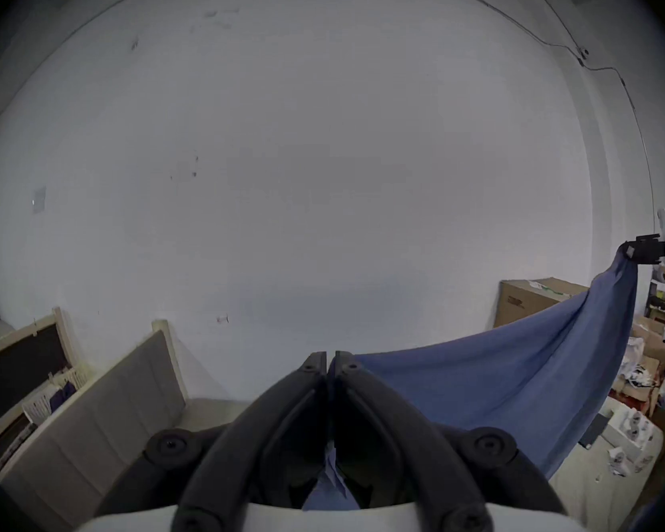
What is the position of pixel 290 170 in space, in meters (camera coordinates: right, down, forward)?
(-0.150, -0.341, 0.757)

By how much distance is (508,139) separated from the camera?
83.0 centimetres

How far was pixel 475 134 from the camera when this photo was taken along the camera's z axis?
0.810 m

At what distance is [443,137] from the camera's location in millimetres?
797

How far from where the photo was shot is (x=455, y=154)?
2.674 feet

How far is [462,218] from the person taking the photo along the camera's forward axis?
0.865m

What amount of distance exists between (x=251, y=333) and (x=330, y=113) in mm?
906

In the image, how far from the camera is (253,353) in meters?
0.848

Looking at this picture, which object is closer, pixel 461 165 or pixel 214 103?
pixel 214 103

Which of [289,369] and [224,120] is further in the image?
[289,369]

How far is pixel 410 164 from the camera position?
2.632 ft

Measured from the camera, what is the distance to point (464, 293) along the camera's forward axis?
92.4 centimetres

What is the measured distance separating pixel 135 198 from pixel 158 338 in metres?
0.584

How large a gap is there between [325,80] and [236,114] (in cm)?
37.2

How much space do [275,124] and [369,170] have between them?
0.393 metres

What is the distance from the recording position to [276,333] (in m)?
0.846

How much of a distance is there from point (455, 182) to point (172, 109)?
4.084 feet

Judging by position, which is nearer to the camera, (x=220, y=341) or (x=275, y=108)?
(x=275, y=108)

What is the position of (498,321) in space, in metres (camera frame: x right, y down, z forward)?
(0.846, 0.287, 0.937)

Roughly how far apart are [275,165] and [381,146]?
40.3 cm

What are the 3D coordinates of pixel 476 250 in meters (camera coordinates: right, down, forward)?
(0.650, -0.069, 0.898)
